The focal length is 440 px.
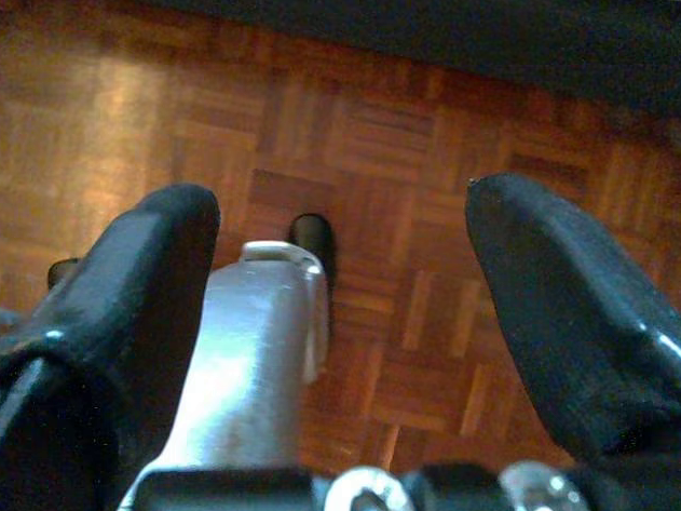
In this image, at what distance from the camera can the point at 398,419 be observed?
0.710 metres

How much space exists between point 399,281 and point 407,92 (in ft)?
0.913

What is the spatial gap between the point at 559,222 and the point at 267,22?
630 millimetres

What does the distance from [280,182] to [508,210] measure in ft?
1.937

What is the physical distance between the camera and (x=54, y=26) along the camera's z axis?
0.606m

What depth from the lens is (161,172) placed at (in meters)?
0.640

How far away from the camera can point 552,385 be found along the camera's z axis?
0.224 ft

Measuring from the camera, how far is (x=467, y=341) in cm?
68.8

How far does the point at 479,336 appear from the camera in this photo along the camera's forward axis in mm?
687

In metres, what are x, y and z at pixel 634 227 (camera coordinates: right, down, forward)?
(0.455, -0.044, 0.679)

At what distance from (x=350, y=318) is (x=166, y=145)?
0.373 m

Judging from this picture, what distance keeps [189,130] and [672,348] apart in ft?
2.174

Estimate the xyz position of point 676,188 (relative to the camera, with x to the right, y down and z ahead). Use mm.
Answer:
(511, -102, 667)

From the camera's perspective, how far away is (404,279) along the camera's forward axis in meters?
0.674

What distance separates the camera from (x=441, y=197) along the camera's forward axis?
65.8 centimetres

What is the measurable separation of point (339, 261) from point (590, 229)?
0.605m

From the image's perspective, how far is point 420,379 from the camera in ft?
2.290

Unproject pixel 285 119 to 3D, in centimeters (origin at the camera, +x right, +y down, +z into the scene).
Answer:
(-8.0, -19.6, 63.2)
